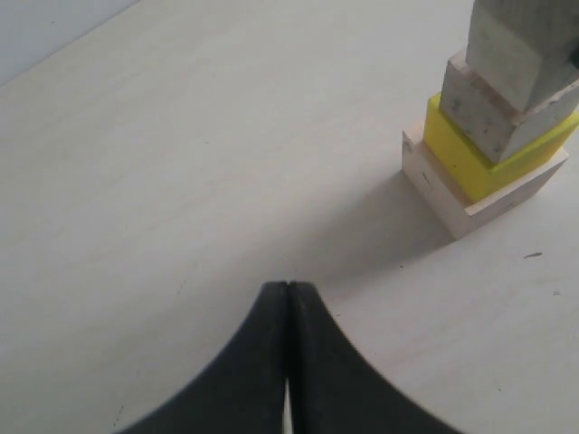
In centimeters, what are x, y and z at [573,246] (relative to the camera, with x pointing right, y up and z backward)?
(22.8, -4.0, -36.0)

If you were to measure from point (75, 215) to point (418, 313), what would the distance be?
0.361 meters

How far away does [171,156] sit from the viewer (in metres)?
0.478

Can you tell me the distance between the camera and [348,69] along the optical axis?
0.463m

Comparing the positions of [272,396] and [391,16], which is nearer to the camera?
[272,396]

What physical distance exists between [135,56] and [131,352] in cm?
33.7

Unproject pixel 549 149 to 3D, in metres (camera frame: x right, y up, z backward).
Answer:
(0.160, 0.029, -0.275)

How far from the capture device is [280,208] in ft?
1.406

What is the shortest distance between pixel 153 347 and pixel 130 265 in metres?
0.084

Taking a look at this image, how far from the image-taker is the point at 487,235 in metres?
0.378

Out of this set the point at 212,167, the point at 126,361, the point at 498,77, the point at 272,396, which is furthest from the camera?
the point at 212,167

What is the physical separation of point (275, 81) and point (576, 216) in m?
0.306

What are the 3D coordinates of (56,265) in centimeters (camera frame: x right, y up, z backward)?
(-23.9, -7.1, -46.5)

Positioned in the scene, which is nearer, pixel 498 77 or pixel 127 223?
pixel 498 77

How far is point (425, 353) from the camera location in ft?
1.177

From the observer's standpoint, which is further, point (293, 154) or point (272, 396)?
point (293, 154)

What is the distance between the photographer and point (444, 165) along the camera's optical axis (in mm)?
316

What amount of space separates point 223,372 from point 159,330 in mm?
370

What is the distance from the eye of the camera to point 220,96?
19.27 inches

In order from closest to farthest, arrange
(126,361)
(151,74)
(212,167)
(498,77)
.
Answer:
(498,77) < (126,361) < (212,167) < (151,74)

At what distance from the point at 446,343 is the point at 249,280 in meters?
0.175

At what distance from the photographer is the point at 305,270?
0.403 m

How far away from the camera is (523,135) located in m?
0.228
